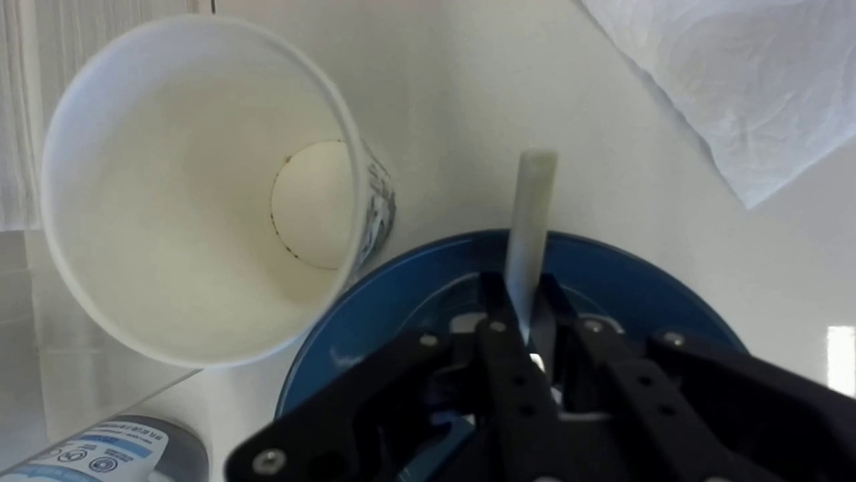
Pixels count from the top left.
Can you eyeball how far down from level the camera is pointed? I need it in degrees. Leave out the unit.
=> 81
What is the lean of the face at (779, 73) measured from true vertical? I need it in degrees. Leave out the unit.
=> 89
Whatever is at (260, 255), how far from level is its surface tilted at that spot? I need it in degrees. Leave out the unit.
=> 88
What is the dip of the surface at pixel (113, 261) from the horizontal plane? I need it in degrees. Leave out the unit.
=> 71
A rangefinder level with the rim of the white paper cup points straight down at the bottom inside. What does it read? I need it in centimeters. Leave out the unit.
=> 11.7
